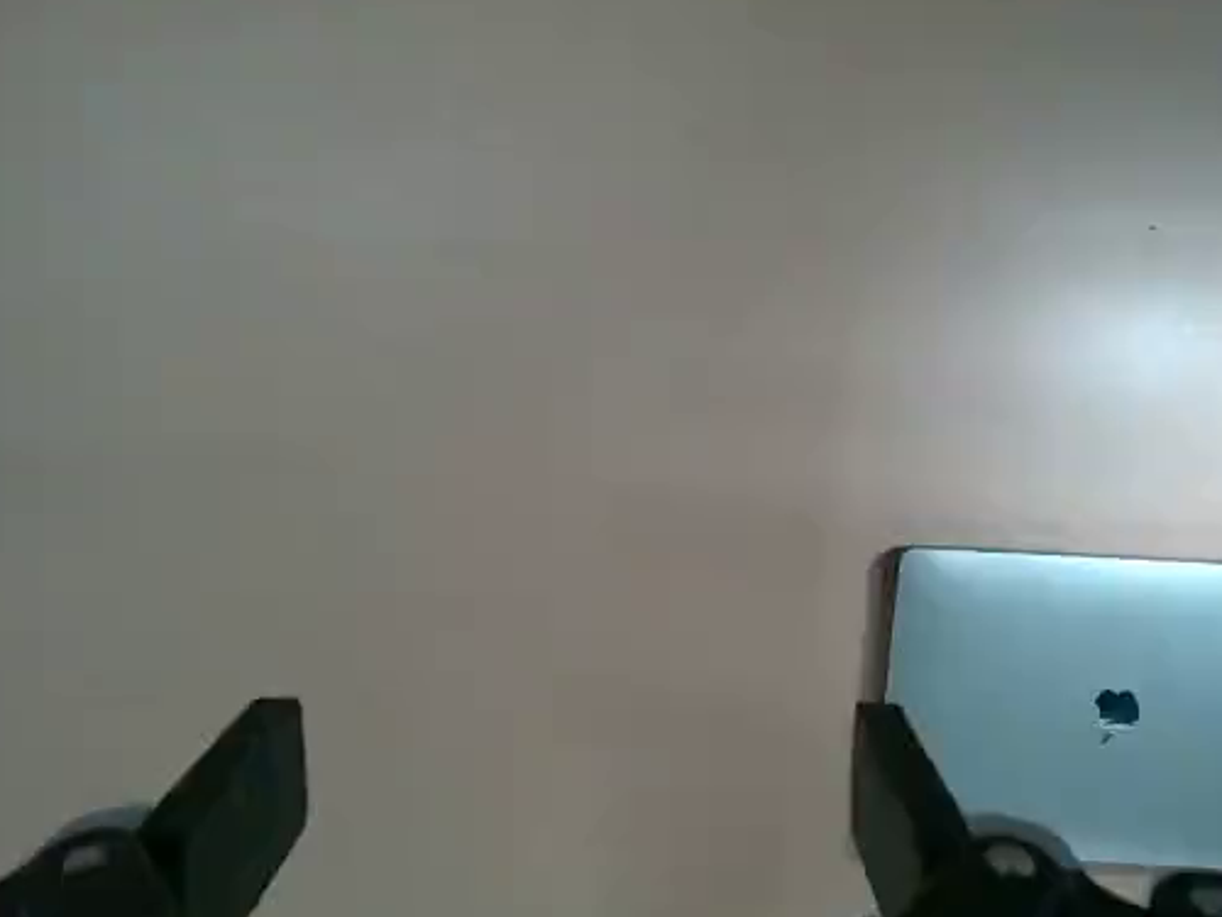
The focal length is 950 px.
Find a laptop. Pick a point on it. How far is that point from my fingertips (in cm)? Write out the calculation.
Where the fingertips would meet: pixel (585, 717), depth ≈ 15.6 cm
Laptop: pixel (1145, 707), depth ≈ 61.4 cm
Forward = object depth - fingertip depth = 61.4 - 15.6 = 45.8 cm
Right of the fingertips ≈ 34.1 cm
Down from the fingertips ≈ 14.4 cm
Straight-line distance = sqrt(forward^2 + right^2 + down^2) = sqrt(45.8^2 + 34.1^2 + 14.4^2) = 58.9 cm
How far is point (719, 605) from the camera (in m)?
0.618
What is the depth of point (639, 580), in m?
0.616
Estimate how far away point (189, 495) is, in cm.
61.0
